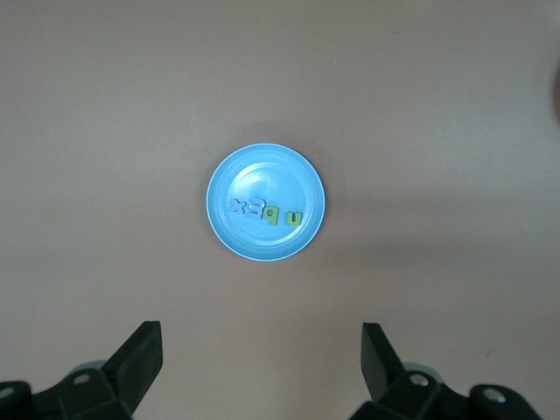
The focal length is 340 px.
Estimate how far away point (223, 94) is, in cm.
57.5
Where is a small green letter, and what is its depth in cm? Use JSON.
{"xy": [271, 212], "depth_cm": 59.2}
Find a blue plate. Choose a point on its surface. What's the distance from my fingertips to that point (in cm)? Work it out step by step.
Where the fingertips would meet: pixel (261, 341), depth ≈ 16.4 cm
Blue plate: pixel (265, 196), depth ≈ 59.2 cm
Forward = object depth - fingertip depth = 59.2 - 16.4 = 42.8 cm
Right of the fingertips ≈ -2.0 cm
Down from the fingertips ≈ -9.2 cm
Total distance = √(forward² + right² + down²) = √(42.8² + (-2.0)² + (-9.2)²) = 43.8 cm
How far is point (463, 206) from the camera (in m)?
0.599
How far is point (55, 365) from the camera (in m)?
0.635
